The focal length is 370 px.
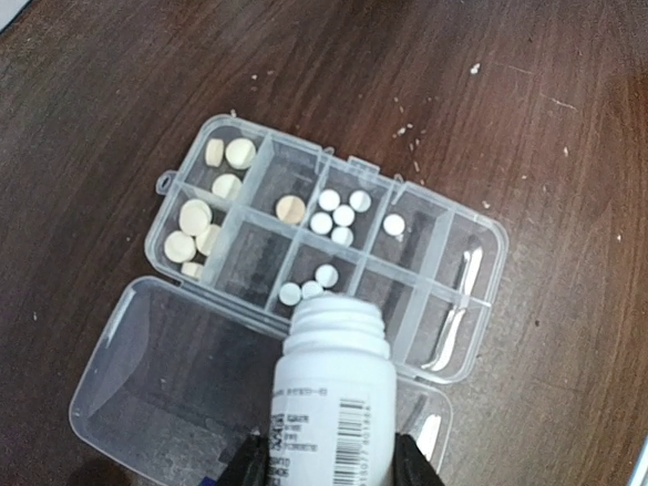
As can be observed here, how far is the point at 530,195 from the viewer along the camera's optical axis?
0.158 meters

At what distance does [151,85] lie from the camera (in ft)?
0.522

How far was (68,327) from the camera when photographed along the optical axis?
13.4 cm

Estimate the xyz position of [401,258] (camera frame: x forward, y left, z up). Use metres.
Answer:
(0.144, -0.030, -0.006)

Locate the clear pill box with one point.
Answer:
[453, 317]

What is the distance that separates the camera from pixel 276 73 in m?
0.163

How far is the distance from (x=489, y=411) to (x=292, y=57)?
18.5cm

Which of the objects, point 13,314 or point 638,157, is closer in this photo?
point 13,314

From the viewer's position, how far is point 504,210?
0.156 m

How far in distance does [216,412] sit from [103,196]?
10.5 centimetres

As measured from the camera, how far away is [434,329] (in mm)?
140

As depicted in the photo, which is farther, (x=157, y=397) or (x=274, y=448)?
(x=157, y=397)

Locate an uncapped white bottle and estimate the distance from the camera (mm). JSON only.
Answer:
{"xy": [329, 411], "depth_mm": 76}

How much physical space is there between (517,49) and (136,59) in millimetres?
211

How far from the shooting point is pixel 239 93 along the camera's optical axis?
160 millimetres

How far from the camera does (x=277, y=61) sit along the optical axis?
16.5 cm

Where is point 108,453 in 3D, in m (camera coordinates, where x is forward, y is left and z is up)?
(0.123, 0.093, -0.089)

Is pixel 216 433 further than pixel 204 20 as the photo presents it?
No

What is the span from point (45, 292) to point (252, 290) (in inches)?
3.88
